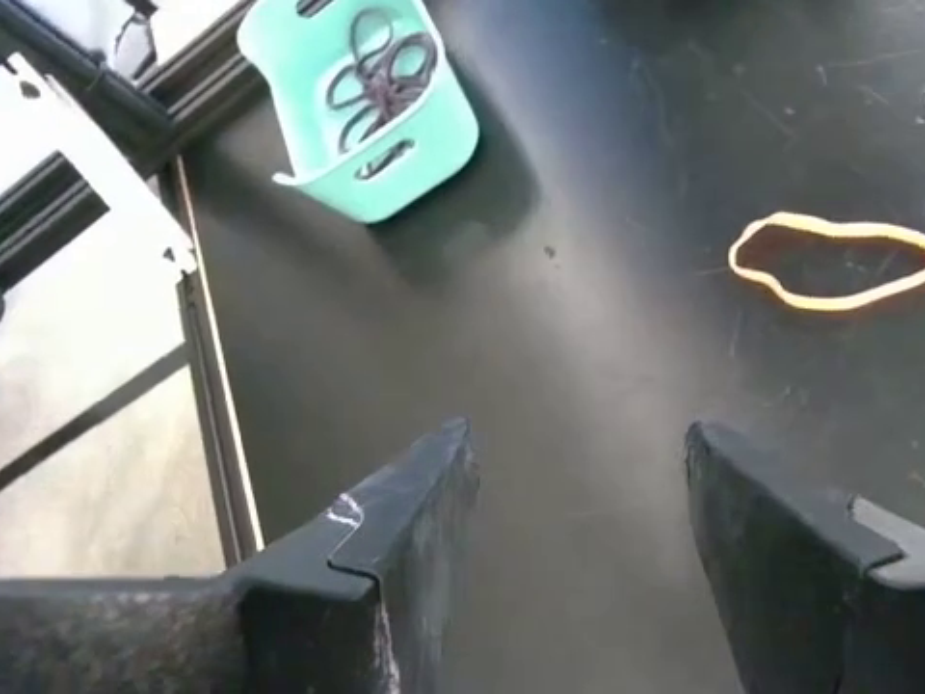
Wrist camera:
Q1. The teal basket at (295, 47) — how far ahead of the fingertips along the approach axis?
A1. 0.318 meters

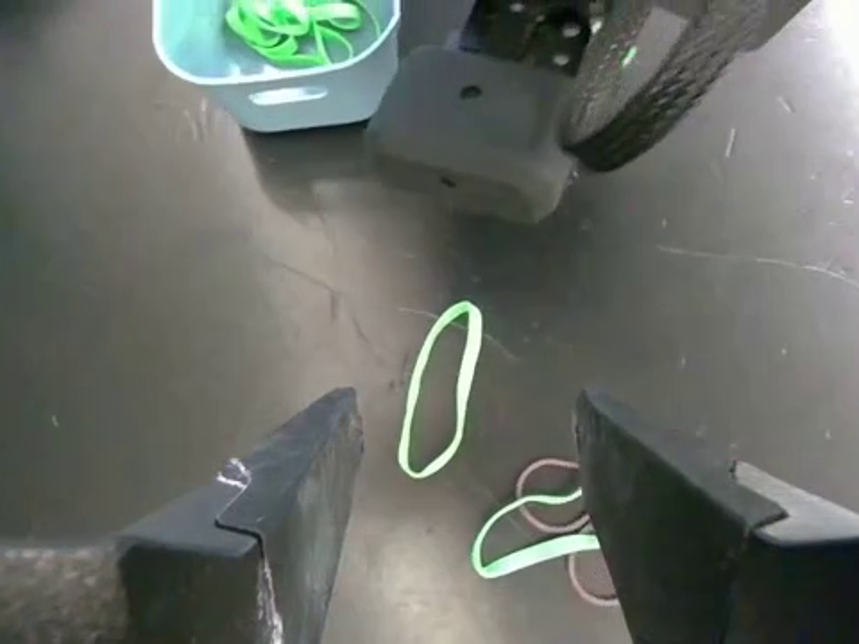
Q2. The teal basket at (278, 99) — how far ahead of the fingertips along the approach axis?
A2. 0.174 meters

